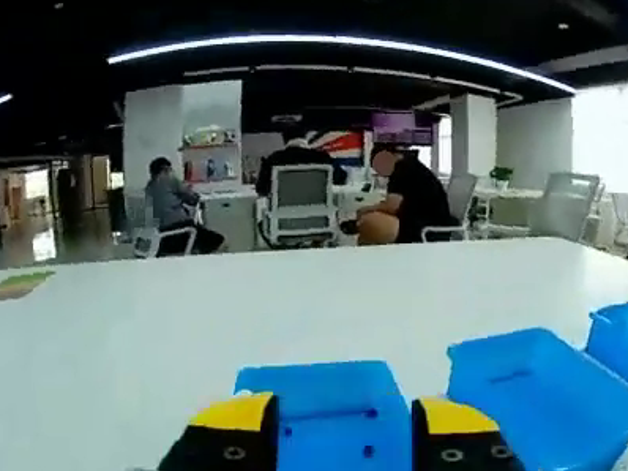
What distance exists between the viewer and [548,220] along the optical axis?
1320 mm

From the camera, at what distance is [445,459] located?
6.7 cm

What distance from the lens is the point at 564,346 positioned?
0.795 feet

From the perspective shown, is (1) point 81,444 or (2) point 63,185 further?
(2) point 63,185

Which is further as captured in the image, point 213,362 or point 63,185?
point 63,185

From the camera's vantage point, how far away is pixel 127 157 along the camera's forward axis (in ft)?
13.398

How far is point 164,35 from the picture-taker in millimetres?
2878

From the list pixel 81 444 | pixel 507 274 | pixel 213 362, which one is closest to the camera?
pixel 81 444

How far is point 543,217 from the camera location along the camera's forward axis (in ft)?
4.501

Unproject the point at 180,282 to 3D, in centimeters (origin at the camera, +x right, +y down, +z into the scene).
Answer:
(-27.1, 9.2, 63.4)

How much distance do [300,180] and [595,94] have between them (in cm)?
455.3

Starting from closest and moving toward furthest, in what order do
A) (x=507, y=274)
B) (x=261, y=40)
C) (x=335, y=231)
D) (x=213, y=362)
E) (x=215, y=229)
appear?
(x=213, y=362)
(x=507, y=274)
(x=335, y=231)
(x=215, y=229)
(x=261, y=40)

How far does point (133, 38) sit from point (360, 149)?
12.127 feet

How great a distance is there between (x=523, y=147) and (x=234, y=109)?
4.677 m

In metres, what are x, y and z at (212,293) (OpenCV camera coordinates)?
(-0.185, 0.102, 0.577)

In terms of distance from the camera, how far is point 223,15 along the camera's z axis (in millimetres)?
2680

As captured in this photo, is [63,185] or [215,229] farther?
[63,185]

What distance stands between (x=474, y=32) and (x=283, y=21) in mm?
2137

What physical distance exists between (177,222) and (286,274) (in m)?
2.023

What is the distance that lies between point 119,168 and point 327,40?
329.5 cm

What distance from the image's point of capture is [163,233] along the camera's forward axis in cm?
226.6

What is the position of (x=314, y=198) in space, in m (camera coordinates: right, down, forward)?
(0.005, -0.273, 2.459)

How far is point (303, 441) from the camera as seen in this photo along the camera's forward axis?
0.231 m
